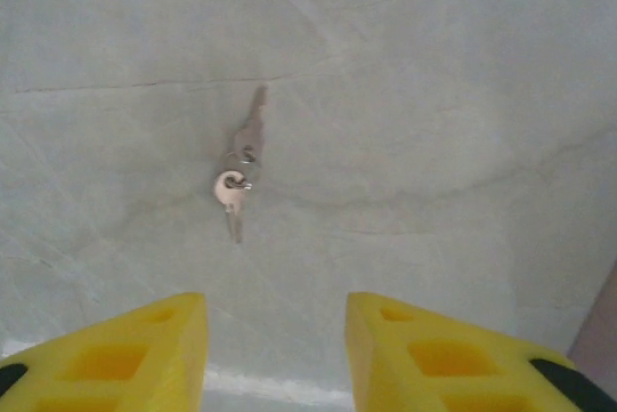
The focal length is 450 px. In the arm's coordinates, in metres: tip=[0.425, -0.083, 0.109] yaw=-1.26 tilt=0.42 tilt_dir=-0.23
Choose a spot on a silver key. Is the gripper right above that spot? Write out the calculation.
Silver key: pixel (232, 185)
Spot straight below the gripper: (224, 213)
Error right in the picture ≈ 0.004 m
Error up in the picture ≈ 0.011 m
Picture right, in the arm's axes = (cos(yaw), sin(yaw)) = (cos(-1.26), sin(-1.26)) = (0.306, -0.952)
Picture up, in the arm's axes = (-sin(yaw), cos(yaw)) = (0.952, 0.306)
Move = error right × picture right + error up × picture up = 0.004 × (0.306, -0.952) + 0.011 × (0.952, 0.306) = (0.012, 0.000) m
Goal = tip + move = (0.425, -0.083) + (0.012, 0.000) = (0.437, -0.083) m
Length of the move = √(0.012² + 0.000²) = 0.012 m
Lined up (within 0.02 m)? 0.012 < 0.02, so yes
